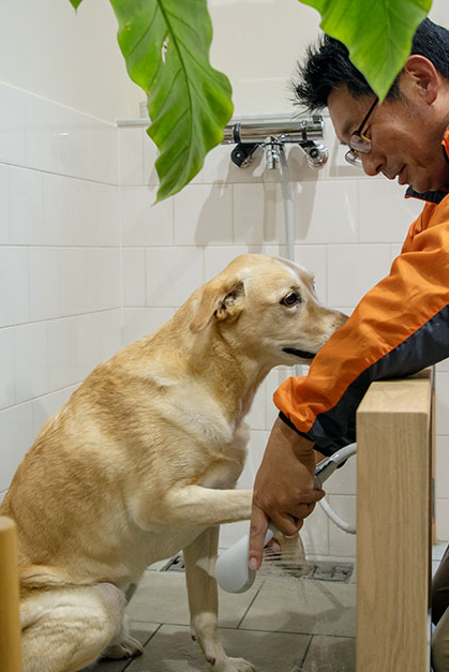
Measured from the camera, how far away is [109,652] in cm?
202

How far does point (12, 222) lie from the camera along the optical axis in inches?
84.5

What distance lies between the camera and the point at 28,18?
7.29 feet

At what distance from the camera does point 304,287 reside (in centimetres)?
191

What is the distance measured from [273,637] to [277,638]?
11mm

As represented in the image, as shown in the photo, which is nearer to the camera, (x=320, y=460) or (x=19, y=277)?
(x=320, y=460)

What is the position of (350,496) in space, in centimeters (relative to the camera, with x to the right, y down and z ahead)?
(41, 52, 270)

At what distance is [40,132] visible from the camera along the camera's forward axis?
228cm

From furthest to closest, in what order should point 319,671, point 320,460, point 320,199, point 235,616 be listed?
point 320,199
point 235,616
point 319,671
point 320,460

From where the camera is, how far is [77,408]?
1870 mm

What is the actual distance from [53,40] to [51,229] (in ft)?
1.81

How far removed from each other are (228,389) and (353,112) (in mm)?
656

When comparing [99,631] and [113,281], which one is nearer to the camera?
[99,631]

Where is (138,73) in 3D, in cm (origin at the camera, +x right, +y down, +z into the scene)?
(-13, -41, 127)

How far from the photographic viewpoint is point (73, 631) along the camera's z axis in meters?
1.71

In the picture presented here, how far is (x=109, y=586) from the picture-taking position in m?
1.80

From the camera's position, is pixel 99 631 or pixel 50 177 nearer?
pixel 99 631

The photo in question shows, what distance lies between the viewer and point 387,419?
40.8 inches

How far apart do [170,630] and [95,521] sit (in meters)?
0.56

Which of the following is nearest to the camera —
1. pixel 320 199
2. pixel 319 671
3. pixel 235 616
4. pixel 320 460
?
pixel 320 460

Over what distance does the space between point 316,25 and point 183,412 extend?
1516 mm

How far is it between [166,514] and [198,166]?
0.82 metres

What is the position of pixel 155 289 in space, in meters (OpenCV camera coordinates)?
(-0.24, -0.16, 2.85)
